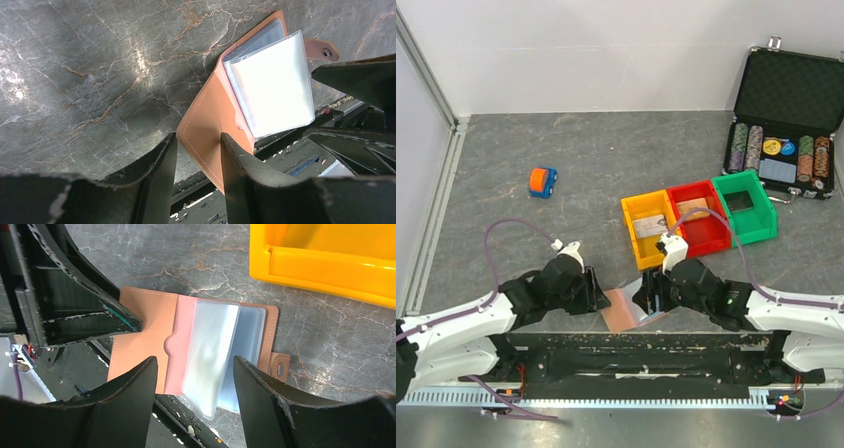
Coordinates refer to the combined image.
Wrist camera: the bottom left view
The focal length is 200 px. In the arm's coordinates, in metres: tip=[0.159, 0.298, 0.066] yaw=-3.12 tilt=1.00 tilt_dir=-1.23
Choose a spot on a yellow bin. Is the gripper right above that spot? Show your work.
Yellow bin: at (327, 261)
Going straight down, the gripper lands at: (209, 357)
Offset right in the picture ≈ 0.086 m
Offset up in the picture ≈ 0.063 m
Picture right, in the arm's axes = (cos(yaw), sin(yaw)) = (cos(-3.12), sin(-3.12)) = (-1.000, -0.022)
Picture up, in the arm's axes = (-sin(yaw), cos(yaw)) = (0.022, -1.000)
Move = offset right · picture right + offset up · picture up = 0.086 · (-1.000, -0.022) + 0.063 · (0.022, -1.000) = (-0.085, -0.065) m
Target = tip + move = (0.159, 0.298) + (-0.085, -0.065) = (0.074, 0.233) m
Distance to move = √((-0.085)² + (-0.065)²) = 0.107 m
Lined up (within 0.02 m)? 0.107 ≥ 0.02, so no
